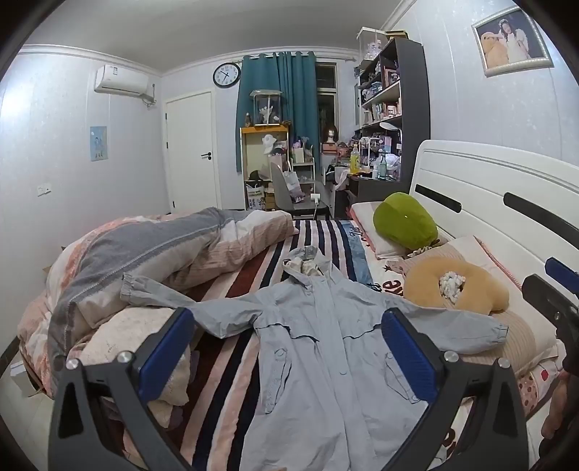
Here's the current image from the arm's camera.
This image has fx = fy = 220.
- camera to point (x=273, y=127) distance pls
Tell me briefly.
- Judging by eye, point (x=273, y=127) is 2.55 m from the camera.
- How far does the camera sit from point (x=353, y=123)? Tell me briefly.
- From the lens, point (x=353, y=123) is about 2.67 m away.
- Depth reading at point (x=253, y=189)? Answer in a sentence.
- From where the picture was taken, point (x=253, y=189) is about 2.88 m away.
- Find the distance between point (x=241, y=333) and the camera. Tell me briefly.
- The distance from the camera to point (x=241, y=333) is 0.60 m.
- Please tell me the depth of point (x=159, y=175) as seen from the camera. Tell me briefly.
- Point (x=159, y=175) lies at roughly 2.94 m from the camera.
- Estimate depth: point (x=466, y=311). Answer in a sentence.
- In this image, the depth of point (x=466, y=311) is roughly 0.44 m.
